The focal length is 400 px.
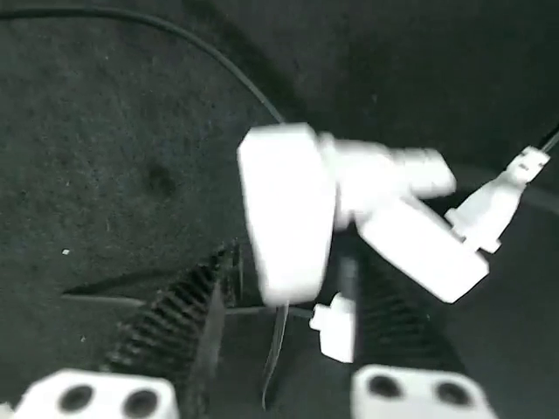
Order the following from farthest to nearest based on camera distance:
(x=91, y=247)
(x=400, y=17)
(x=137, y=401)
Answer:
(x=91, y=247) > (x=400, y=17) > (x=137, y=401)

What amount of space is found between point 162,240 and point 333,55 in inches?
4.15

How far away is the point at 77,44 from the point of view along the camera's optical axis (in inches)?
5.51

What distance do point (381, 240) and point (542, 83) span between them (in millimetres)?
82

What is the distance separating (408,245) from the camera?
0.16 meters

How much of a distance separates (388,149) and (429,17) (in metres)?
0.05

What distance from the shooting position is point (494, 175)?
159 mm

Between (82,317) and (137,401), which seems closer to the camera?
(137,401)

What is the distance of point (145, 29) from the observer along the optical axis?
0.14 m

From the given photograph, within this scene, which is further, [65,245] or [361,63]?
[65,245]

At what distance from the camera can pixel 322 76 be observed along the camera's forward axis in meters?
0.14

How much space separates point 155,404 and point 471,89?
0.14 meters

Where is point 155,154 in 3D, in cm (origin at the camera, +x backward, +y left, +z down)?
(-15.9, 4.8, -2.0)

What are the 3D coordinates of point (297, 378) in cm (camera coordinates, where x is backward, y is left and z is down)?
(-21.7, -1.2, 9.5)

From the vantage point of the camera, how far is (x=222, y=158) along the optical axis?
160mm

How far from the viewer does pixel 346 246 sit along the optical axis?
178 millimetres

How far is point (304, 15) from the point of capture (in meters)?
0.13

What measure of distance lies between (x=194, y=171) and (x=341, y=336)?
0.341 ft

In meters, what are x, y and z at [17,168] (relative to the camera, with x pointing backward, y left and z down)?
(-0.163, 0.105, -0.015)

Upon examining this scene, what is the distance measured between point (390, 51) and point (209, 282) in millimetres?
101

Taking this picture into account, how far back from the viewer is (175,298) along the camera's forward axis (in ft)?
0.33

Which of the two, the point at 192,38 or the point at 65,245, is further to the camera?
the point at 65,245

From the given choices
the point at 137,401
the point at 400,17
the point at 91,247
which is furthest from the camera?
the point at 91,247
